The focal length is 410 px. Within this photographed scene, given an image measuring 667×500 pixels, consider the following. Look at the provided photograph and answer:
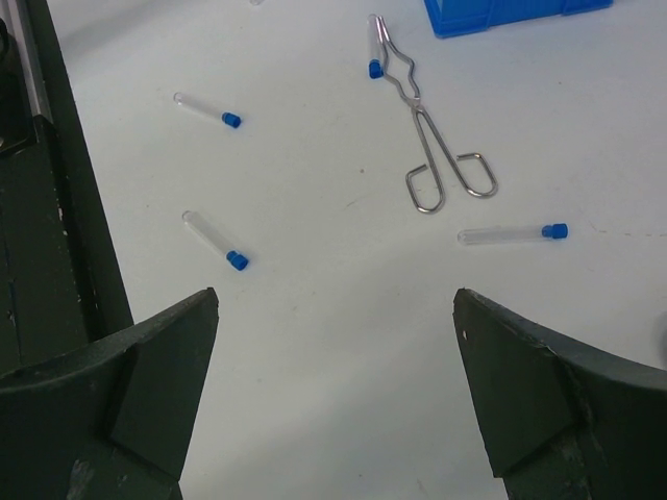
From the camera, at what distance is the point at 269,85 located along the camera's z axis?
0.447 metres

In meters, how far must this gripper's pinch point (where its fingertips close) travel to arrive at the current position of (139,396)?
0.074

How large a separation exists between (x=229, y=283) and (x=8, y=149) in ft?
1.042

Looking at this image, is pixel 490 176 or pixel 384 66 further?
pixel 384 66

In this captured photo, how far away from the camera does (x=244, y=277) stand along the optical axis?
0.364 m

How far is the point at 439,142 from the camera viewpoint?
391mm

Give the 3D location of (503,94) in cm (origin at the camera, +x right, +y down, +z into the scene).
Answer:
(16.5, -15.8, 40.4)

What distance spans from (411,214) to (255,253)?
145 millimetres

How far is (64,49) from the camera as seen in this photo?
0.518 meters

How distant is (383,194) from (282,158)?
10.9 cm

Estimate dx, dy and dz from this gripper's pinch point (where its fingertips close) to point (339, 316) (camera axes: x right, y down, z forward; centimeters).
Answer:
(0.2, 3.6, 19.1)

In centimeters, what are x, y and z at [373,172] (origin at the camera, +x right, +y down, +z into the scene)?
(3.4, -7.6, 38.8)

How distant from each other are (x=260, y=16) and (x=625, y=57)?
1.325 ft

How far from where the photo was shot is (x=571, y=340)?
96mm

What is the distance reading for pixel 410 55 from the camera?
0.438 meters

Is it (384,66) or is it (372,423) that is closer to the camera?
(372,423)

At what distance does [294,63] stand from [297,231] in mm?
210

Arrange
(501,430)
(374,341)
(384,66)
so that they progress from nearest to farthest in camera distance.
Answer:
(501,430)
(374,341)
(384,66)

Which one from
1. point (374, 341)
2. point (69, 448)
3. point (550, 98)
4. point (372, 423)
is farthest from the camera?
point (550, 98)

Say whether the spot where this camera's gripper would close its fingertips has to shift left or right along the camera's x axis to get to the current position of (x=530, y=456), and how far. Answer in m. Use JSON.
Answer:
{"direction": "right", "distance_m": 0.045}

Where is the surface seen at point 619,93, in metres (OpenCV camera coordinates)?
(0.271, -0.154, 0.388)

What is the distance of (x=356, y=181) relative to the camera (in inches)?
15.22

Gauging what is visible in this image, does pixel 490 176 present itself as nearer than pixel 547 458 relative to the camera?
No

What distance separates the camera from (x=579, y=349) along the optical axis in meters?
0.089

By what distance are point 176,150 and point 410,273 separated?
27.7 cm

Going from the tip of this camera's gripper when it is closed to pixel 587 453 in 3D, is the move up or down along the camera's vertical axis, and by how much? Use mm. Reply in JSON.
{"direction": "down", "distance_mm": 18}

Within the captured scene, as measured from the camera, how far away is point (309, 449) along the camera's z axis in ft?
0.999
